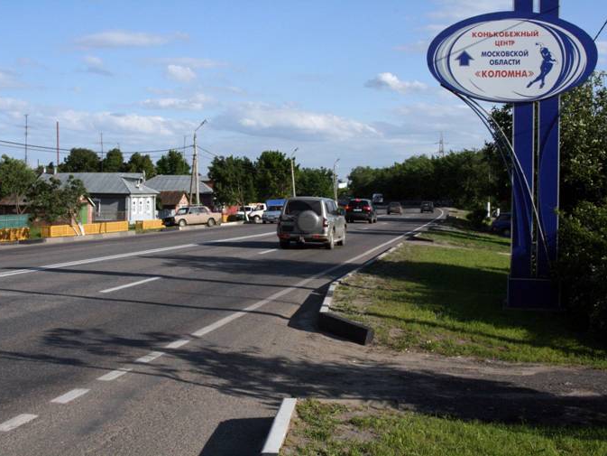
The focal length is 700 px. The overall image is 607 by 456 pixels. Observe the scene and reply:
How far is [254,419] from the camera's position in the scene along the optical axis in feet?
19.0

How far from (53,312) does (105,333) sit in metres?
1.95

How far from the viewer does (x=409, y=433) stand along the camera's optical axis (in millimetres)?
5215

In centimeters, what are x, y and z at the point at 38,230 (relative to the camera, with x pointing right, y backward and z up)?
(-1515, -3983, -16)

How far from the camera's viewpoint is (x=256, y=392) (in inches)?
262

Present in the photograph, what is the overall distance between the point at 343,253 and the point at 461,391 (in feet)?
56.0

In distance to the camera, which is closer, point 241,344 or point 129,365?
point 129,365

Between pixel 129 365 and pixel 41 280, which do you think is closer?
pixel 129 365

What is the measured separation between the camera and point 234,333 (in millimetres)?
9612

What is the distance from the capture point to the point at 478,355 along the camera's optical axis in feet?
28.7

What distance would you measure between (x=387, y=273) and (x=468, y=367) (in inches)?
338

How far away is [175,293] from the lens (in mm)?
13261

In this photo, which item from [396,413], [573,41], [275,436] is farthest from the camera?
[573,41]

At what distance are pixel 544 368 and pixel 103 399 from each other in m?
4.94

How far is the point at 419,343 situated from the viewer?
30.3 feet

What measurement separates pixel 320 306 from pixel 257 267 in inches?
248

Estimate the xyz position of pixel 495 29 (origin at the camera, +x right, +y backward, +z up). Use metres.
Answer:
(3.18, -11.56, 3.28)

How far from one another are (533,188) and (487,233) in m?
36.1

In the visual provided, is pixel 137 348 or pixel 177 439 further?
pixel 137 348

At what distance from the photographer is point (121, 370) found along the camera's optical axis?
7.31m

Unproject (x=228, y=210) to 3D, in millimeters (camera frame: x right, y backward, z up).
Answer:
(-8146, -75959, 1862)

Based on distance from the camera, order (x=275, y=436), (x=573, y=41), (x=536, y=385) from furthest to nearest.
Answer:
(x=573, y=41)
(x=536, y=385)
(x=275, y=436)

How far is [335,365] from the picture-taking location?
8.11m
